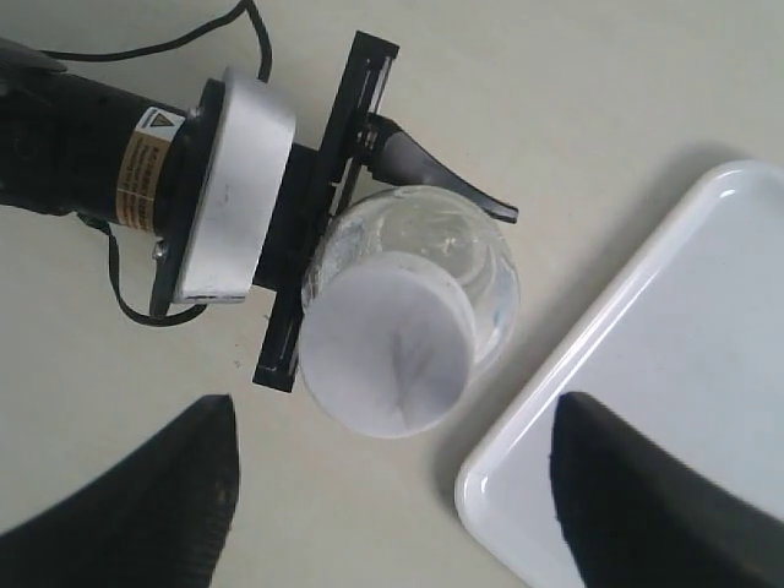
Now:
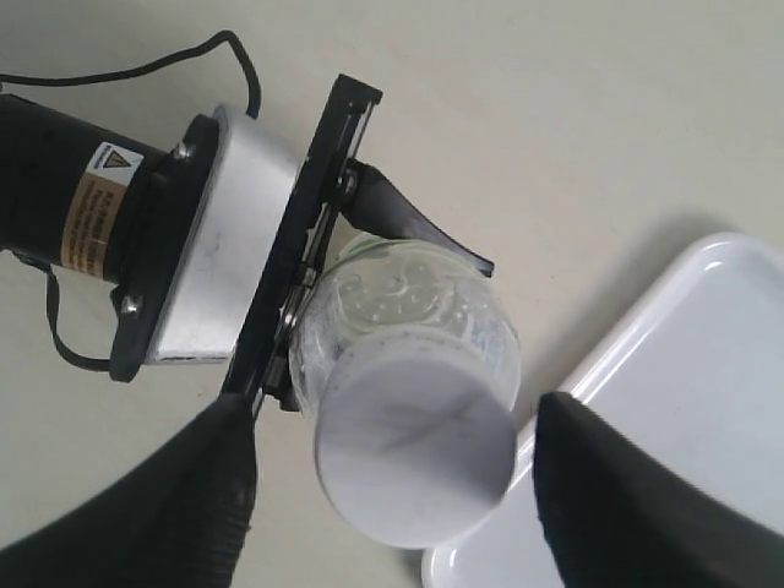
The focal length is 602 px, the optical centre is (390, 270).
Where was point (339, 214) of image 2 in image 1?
[363, 168]
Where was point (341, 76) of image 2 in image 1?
[358, 33]
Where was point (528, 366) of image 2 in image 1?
[549, 302]
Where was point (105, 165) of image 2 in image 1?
[152, 125]
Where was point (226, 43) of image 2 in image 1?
[245, 11]
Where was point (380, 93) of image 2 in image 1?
[396, 47]
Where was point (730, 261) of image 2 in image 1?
[744, 188]
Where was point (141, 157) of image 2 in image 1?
[182, 118]
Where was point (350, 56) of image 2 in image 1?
[363, 14]
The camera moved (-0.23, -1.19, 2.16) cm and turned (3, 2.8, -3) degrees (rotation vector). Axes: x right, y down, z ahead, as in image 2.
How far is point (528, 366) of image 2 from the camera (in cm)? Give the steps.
Match in image 1: (549, 302)
Lens distortion: small
Without the rotation = (549, 302) rotated by (-3, -2.8, 3) degrees = (516, 341)
Disparity in y = 341 − 366 = -25 px
Pixels from centre = 341 − 270 = 71 px
Depth = (focal length × move down − pixels from centre × move ahead) / disparity = (602 × (-1.19) − 71 × 2.16) / (-25) = (-716.38 − 153.36) / (-25) = -869.74 / (-25) = 34.8 cm
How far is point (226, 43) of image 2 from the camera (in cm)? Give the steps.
Match in image 1: (245, 11)
Lens distortion: small
Without the rotation = (245, 11) rotated by (-3, -2.8, 3) degrees = (230, 37)
Disparity in y = 37 − 43 = -6 px, too small to triangulate
Depth ≈ 36.5 cm
